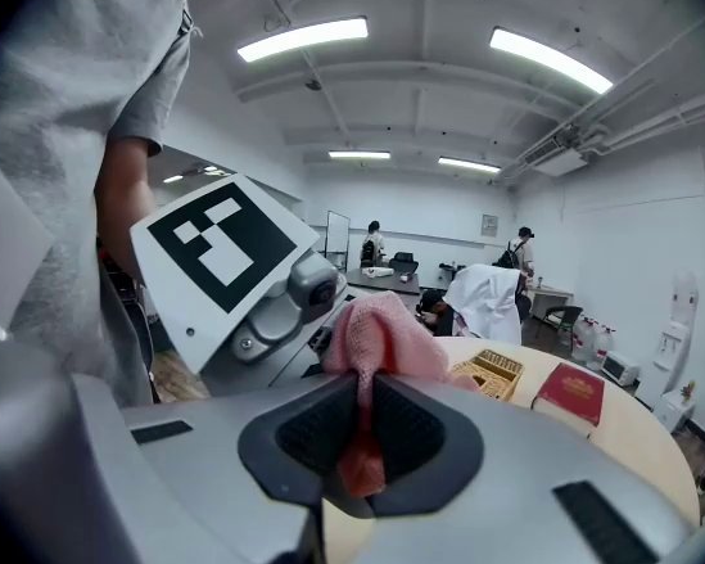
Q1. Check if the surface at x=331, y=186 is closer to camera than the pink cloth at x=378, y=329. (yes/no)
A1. No.

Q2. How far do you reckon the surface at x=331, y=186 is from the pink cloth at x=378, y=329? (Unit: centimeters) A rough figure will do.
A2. Roughly 546 cm.

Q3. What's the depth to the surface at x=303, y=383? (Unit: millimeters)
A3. Looks like 89 mm.

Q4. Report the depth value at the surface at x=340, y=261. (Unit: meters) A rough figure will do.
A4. 4.90 m from the camera.

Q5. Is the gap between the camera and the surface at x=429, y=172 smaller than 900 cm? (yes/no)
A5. Yes.

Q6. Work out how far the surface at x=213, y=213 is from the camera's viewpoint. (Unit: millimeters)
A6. I'd estimate 81 mm.

